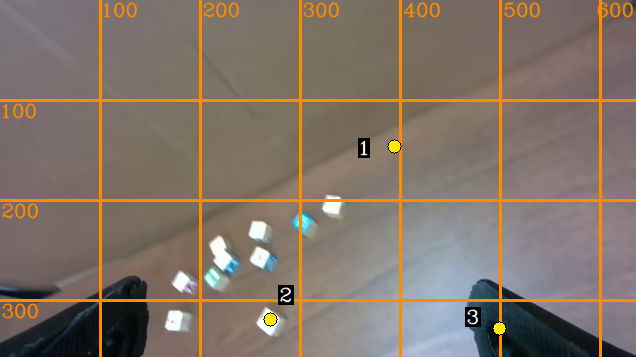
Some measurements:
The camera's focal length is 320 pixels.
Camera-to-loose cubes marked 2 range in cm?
52.6 cm

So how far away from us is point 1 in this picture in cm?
62.5 cm

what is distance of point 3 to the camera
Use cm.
8.0 cm

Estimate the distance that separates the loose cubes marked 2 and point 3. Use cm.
50.2 cm

